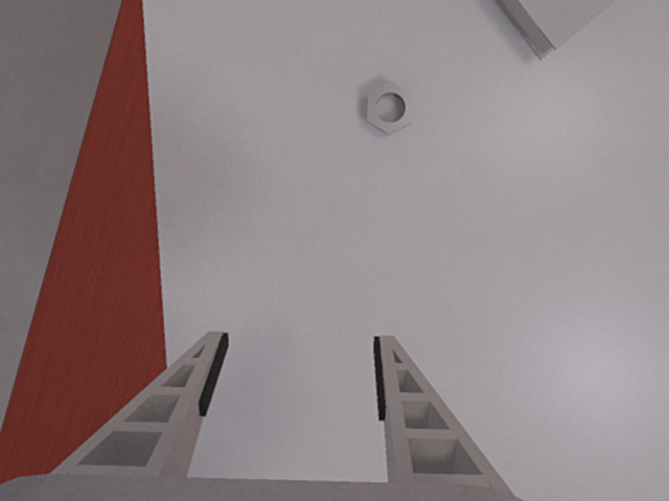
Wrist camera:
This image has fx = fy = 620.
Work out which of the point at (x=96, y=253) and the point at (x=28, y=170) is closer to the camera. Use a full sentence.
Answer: The nearer to the camera, of the point at (x=96, y=253) and the point at (x=28, y=170), is the point at (x=96, y=253).
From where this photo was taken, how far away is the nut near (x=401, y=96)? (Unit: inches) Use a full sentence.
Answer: The nut near (x=401, y=96) has a depth from the camera of 10.2 inches.
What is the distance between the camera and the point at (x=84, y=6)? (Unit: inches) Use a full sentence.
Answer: From the look of it, the point at (x=84, y=6) is 46.2 inches from the camera.
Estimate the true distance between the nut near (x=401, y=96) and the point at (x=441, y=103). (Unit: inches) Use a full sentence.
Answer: In the real scene, the nut near (x=401, y=96) and the point at (x=441, y=103) are separated by 0.8 inches, point to point.
